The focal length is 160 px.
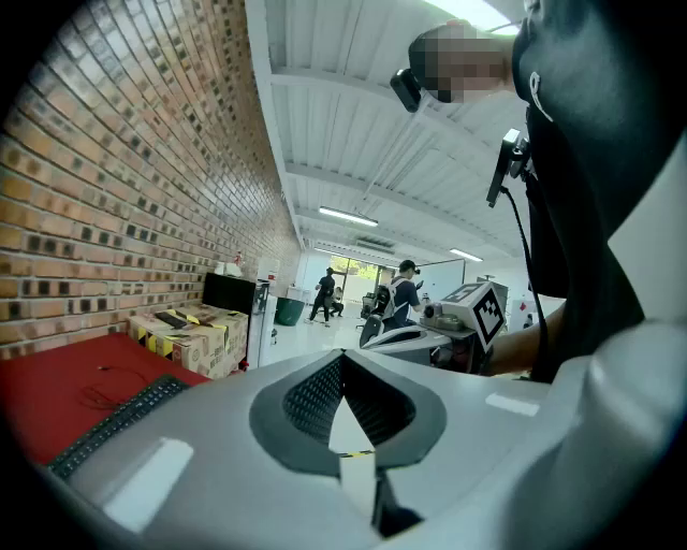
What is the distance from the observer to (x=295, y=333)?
326.0 centimetres

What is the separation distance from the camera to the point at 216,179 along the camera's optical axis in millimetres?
860

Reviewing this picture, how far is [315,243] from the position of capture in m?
4.74

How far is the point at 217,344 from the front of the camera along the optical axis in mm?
644

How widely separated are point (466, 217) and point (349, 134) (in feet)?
9.05

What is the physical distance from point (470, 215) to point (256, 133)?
3.65 meters

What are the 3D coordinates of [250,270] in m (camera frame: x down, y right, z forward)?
(-0.017, -1.193, 1.935)

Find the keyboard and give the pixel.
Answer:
(115, 420)

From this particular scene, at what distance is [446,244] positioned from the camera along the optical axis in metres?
4.23

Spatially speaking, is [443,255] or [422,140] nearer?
[422,140]

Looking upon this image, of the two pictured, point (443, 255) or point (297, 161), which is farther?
point (443, 255)

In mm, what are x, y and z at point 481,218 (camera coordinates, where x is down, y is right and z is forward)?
(-1066, 2781, 2603)

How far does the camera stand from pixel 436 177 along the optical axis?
6.688ft

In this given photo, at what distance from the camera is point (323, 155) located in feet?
6.93

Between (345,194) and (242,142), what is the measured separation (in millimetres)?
2338

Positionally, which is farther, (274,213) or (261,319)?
(274,213)

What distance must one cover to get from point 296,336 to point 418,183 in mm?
3589

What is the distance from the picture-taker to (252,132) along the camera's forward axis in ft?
3.40
